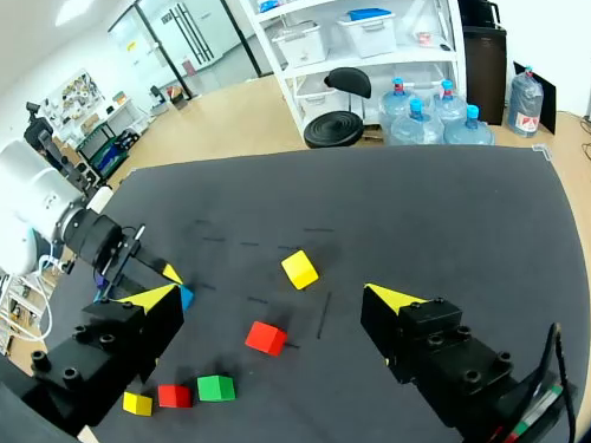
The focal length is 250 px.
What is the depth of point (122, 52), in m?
3.670
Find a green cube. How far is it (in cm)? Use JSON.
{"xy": [216, 389], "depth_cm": 20.7}
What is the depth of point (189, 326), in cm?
30.9
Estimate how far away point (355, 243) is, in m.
0.308
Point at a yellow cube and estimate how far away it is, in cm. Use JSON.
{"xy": [300, 271], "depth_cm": 27.8}
